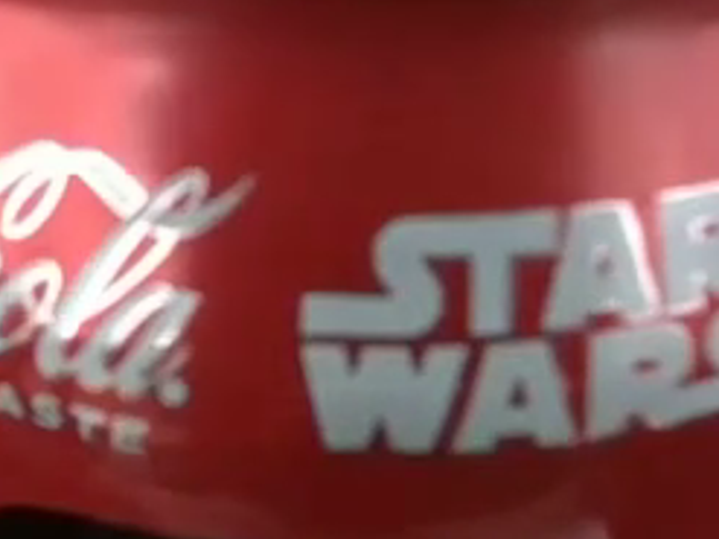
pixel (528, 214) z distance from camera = 2.1 in
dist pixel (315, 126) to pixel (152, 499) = 0.9 in
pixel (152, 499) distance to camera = 2.2 in
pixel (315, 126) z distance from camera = 2.0 in
